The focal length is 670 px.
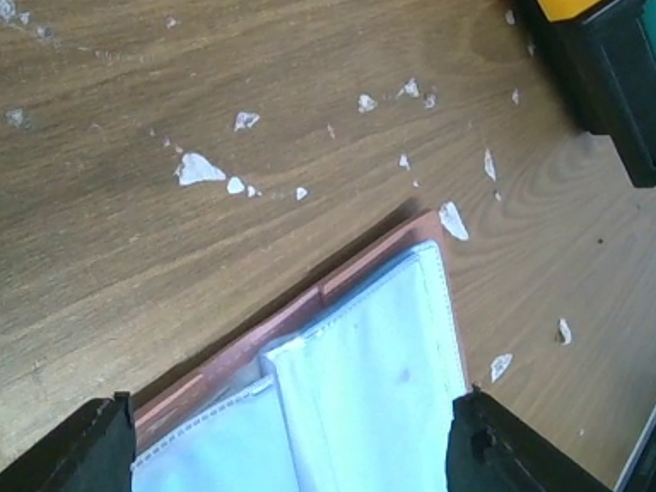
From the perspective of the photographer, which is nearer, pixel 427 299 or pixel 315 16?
pixel 315 16

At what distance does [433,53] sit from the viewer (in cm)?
22.3

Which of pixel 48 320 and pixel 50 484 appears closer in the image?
pixel 50 484

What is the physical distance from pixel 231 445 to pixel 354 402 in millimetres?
45

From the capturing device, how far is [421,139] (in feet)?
0.722

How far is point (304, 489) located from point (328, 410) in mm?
20

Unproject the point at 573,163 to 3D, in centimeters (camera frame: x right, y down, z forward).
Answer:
(11.7, -4.0, 32.6)

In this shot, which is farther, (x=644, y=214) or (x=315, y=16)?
(x=644, y=214)

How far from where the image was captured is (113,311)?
5.31 inches

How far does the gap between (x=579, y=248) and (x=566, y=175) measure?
41 millimetres

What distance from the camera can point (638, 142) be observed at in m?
0.291

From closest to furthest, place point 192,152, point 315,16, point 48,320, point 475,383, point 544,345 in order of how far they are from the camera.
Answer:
1. point 48,320
2. point 192,152
3. point 315,16
4. point 475,383
5. point 544,345

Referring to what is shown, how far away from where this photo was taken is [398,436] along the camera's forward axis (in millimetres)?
201

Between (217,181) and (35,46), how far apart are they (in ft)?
0.167

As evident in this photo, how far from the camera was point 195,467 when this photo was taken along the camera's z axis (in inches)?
5.61

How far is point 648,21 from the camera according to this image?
0.250 meters

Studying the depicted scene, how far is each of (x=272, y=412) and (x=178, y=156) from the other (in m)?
0.062

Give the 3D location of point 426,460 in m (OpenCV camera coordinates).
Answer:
(0.030, 0.065, 0.213)

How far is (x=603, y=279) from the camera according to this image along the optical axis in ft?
1.211

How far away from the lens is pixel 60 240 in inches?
4.90

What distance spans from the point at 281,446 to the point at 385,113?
0.101 m

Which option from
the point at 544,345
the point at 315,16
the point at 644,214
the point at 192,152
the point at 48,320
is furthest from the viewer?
the point at 644,214

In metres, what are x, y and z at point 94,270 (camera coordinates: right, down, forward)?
(-0.046, 0.005, 0.131)
